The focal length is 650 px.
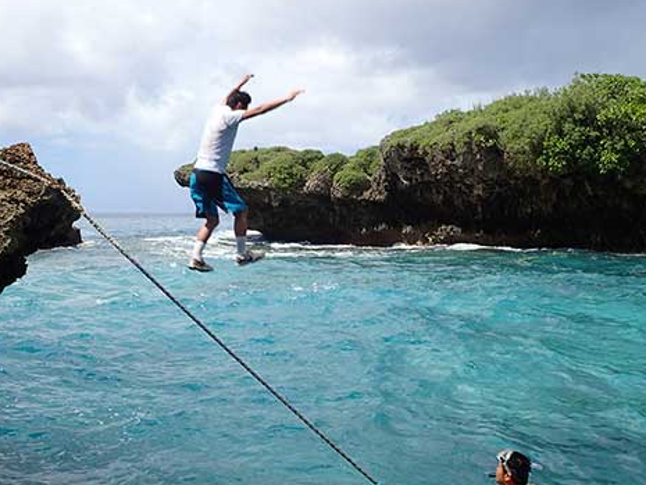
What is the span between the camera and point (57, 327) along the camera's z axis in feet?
57.8

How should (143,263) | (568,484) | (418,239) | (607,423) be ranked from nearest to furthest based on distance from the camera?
(568,484) < (607,423) < (143,263) < (418,239)

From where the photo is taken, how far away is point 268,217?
4399 cm

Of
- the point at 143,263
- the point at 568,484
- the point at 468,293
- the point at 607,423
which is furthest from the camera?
the point at 143,263

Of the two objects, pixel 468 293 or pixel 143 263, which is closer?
pixel 468 293

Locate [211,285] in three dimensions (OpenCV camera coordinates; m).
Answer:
(-4.33, 1.68, 25.32)

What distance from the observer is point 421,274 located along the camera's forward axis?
83.7ft

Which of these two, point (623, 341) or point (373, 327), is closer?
point (623, 341)

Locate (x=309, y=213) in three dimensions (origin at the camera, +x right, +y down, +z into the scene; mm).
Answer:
(-908, -1920, 42590)

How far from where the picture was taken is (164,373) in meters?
13.5

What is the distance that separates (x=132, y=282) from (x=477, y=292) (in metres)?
13.6

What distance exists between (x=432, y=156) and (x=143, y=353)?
2329 centimetres

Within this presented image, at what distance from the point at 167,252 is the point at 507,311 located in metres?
24.8

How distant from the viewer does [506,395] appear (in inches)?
446

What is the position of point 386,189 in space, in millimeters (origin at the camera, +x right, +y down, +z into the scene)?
(3755, -3100, 37971)

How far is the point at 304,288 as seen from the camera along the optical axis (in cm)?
2327

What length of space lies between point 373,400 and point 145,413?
390 cm

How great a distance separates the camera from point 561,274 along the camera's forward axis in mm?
24019

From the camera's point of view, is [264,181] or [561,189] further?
[264,181]

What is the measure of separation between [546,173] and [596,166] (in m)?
2.33

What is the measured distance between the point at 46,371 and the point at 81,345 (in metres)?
2.28

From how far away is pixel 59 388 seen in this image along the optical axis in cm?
1225

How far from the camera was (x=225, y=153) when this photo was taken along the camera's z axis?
26.0 ft
